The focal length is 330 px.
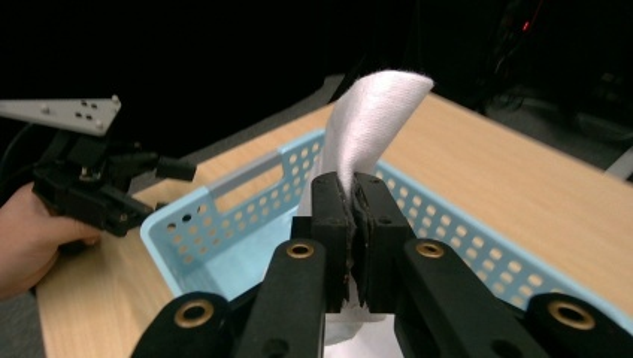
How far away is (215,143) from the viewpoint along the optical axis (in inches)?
52.59

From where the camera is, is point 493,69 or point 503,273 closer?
point 503,273

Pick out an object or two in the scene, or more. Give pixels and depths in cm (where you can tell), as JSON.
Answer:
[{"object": "white cloth", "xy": [370, 127], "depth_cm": 10.9}, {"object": "basket", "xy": [247, 196]}]

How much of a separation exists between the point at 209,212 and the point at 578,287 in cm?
28.9

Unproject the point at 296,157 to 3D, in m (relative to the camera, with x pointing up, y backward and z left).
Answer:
(0.022, -0.343, 0.021)

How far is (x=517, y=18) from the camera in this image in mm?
1575

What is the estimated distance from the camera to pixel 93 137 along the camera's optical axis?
0.877 feet

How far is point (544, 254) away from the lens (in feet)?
1.076

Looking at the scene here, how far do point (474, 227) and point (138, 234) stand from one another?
1.122ft

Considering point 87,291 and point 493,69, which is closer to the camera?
point 87,291

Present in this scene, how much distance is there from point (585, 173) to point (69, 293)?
605 millimetres

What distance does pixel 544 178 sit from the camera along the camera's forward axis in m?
0.409

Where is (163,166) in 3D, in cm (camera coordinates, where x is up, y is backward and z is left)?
(1.3, -35.4, 16.7)

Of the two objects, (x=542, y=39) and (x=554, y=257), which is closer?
(x=554, y=257)

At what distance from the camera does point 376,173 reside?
12.52 inches

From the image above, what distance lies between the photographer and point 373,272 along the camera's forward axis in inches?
3.03

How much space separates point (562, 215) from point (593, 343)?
1.296 feet

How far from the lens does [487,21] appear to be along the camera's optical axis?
1183 mm
